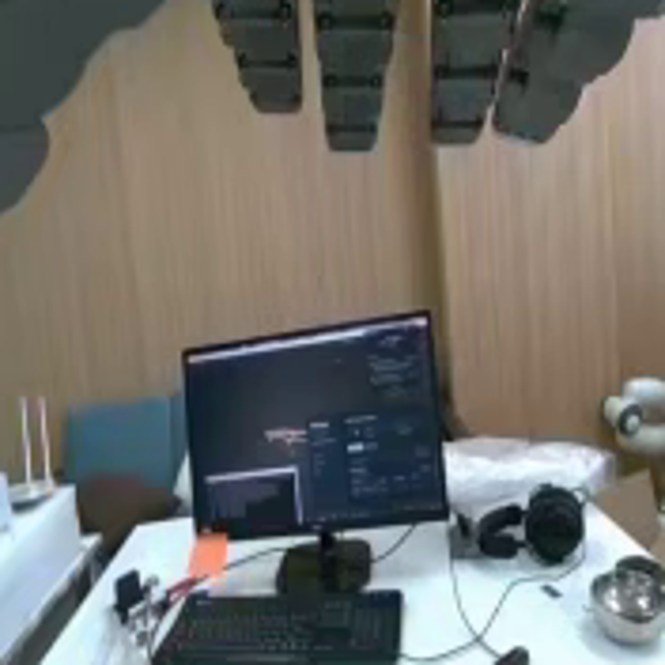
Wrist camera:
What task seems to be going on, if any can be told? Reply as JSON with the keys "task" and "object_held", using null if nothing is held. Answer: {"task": "unclear; the gripper is open above a desk workspace", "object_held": null}
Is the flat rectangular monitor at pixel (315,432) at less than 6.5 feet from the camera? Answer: yes
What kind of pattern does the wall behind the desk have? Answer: Vertical wood grain
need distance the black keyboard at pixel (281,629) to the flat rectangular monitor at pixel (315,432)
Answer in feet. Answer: about 1.0 feet
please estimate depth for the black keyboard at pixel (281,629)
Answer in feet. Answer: about 3.1 feet
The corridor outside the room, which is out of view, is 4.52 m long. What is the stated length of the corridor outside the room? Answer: 4.52 m
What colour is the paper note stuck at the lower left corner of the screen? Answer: Orange
